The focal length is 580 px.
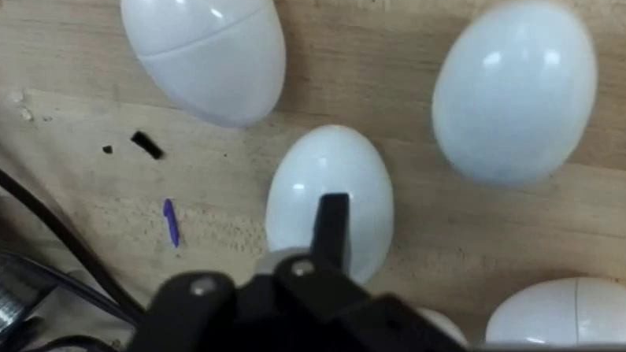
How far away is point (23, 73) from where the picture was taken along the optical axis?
0.833ft

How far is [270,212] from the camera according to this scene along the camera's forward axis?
20.2 cm

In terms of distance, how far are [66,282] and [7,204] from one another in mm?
64

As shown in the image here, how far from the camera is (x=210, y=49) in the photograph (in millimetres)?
175

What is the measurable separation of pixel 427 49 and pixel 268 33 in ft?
0.17

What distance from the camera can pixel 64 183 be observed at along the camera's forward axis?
27.7cm

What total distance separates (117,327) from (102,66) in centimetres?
14.0

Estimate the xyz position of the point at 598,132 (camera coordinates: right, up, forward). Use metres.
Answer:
(0.097, 0.015, 0.186)

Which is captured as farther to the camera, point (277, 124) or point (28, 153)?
point (28, 153)

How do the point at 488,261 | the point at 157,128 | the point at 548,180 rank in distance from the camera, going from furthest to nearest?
1. the point at 157,128
2. the point at 488,261
3. the point at 548,180

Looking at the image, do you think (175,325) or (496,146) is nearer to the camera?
(175,325)

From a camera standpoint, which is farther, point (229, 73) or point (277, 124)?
point (277, 124)

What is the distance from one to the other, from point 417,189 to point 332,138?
4.6cm

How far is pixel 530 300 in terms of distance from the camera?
20.0 centimetres

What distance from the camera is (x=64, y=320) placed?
0.32 meters

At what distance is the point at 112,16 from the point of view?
228 mm

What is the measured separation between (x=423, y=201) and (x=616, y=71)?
0.277 ft

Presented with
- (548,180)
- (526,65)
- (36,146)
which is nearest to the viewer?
(526,65)

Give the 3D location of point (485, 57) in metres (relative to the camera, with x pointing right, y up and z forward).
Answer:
(0.044, 0.030, 0.141)

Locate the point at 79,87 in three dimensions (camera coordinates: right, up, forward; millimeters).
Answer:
(-94, 36, 248)

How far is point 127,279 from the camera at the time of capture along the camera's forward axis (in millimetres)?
295

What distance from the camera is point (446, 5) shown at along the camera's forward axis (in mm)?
183

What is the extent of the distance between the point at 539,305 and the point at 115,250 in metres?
0.20
